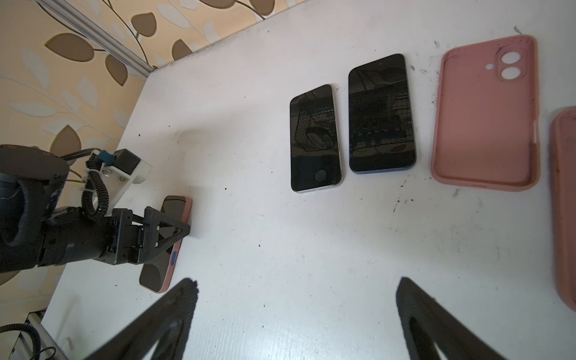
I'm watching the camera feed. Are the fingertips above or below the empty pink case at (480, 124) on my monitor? In the 2D image, the fingertips are below the empty pink case at (480, 124).
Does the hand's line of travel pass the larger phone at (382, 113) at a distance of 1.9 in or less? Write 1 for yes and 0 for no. 0
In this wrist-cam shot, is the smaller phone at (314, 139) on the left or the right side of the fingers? Easy: right.
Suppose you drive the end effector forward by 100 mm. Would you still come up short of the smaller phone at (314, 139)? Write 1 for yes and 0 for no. 1
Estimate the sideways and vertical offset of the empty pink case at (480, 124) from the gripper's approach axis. To line the gripper up with the empty pink case at (480, 124) in its own frame, it should move 18.4 cm to the right and 4.0 cm up.
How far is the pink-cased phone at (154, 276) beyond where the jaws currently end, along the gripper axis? It's 17.0 cm.
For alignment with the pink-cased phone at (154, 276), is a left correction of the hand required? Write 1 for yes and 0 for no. 1
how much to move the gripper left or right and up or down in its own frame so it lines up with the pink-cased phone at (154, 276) Go 23.4 cm to the left and 20.5 cm down.
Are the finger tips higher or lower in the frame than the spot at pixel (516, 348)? The finger tips are higher in the frame.
